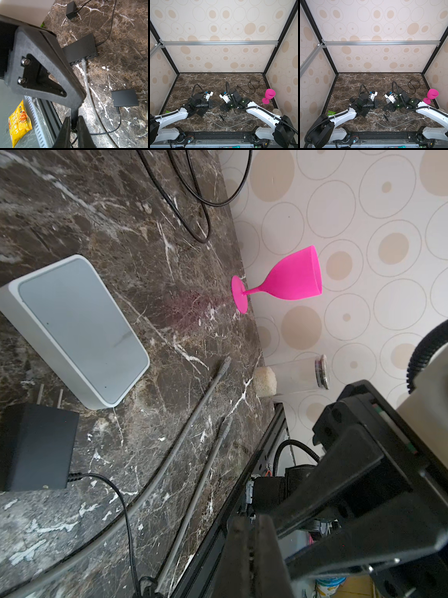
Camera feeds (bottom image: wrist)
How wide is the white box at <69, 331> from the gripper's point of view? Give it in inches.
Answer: 2.8
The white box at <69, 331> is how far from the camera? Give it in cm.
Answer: 19.1
